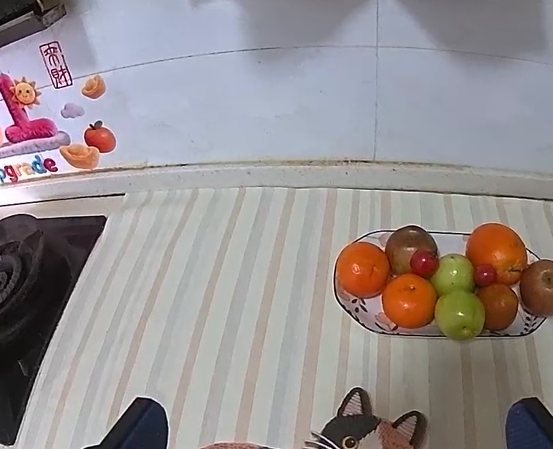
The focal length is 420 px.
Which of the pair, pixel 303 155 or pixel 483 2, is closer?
pixel 483 2

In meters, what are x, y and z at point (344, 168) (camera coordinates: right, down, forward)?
(0.100, -0.084, 0.624)

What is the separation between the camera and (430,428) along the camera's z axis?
37.3 cm

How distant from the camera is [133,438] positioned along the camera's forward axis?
90mm

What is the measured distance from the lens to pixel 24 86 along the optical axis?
1.950 ft

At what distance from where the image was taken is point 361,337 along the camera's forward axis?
0.464 meters

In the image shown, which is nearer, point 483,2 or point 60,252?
point 483,2

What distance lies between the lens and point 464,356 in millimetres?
424

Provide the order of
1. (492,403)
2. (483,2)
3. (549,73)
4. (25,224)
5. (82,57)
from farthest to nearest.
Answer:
1. (25,224)
2. (82,57)
3. (549,73)
4. (483,2)
5. (492,403)

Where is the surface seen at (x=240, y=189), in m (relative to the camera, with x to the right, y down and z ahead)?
(-0.059, -0.057, 0.682)

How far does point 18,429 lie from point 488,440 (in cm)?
56.9

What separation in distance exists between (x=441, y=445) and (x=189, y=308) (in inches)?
13.60

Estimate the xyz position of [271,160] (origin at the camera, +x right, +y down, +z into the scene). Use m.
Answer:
(-0.009, -0.099, 0.651)

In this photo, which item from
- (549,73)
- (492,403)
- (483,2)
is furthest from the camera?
(549,73)

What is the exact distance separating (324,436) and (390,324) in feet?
0.485

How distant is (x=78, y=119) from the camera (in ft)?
2.090

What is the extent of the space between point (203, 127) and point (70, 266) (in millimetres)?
300

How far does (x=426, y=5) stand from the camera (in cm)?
43.4

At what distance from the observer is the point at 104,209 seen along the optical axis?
703 millimetres

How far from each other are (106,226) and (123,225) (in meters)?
0.034

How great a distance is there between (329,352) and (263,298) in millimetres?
113

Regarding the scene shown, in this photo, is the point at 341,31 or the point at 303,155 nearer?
the point at 341,31

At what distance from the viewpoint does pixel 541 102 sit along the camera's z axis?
1.583 ft
